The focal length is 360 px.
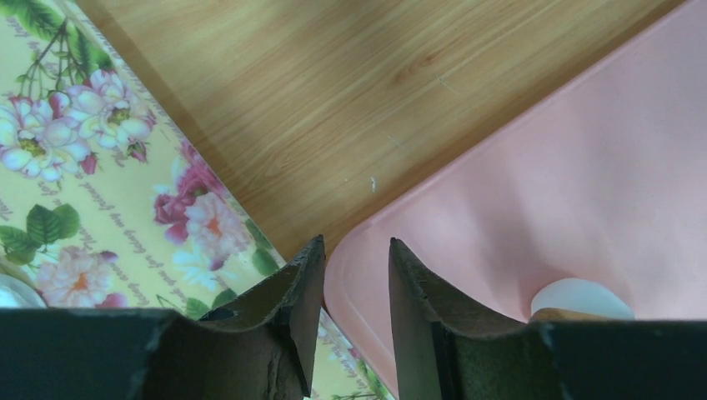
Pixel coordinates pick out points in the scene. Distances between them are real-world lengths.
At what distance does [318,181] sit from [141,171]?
0.08m

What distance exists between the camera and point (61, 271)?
164 mm

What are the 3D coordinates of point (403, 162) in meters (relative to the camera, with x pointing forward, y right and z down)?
(0.174, 0.021, -0.020)

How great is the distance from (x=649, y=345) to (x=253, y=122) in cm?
15.9

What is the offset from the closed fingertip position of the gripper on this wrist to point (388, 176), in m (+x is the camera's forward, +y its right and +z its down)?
(0.026, 0.015, -0.031)

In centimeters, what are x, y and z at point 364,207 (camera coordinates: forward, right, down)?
(17.7, 0.2, 0.2)

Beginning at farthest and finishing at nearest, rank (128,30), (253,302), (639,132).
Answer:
(639,132) > (128,30) > (253,302)

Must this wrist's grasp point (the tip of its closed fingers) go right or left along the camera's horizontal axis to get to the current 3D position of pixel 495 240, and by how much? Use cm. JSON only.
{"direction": "right", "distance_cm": 7.1}

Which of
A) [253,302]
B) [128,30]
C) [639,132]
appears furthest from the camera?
[639,132]

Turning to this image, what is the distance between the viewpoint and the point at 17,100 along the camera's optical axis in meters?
0.15

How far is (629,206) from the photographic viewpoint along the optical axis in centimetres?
18.9

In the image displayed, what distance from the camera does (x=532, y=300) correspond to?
194mm

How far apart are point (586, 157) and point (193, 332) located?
200 mm

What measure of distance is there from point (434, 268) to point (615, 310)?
8.3 centimetres

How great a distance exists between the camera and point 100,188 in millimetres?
159

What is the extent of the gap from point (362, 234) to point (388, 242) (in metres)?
0.01

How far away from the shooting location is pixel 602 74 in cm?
17.4

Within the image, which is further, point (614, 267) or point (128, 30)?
point (614, 267)

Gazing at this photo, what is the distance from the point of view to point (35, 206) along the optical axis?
6.20 inches

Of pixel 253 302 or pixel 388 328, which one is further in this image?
pixel 388 328

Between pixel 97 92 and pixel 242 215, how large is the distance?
8.1 cm

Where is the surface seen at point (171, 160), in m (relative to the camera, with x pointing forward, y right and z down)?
(0.160, -0.084, -0.019)

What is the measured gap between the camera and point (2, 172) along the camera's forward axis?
0.15 metres

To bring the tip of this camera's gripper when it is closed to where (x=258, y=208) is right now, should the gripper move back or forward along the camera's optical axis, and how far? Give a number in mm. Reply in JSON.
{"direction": "forward", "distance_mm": 22}

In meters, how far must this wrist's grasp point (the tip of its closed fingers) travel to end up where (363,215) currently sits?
0.03

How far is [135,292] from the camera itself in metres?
0.17
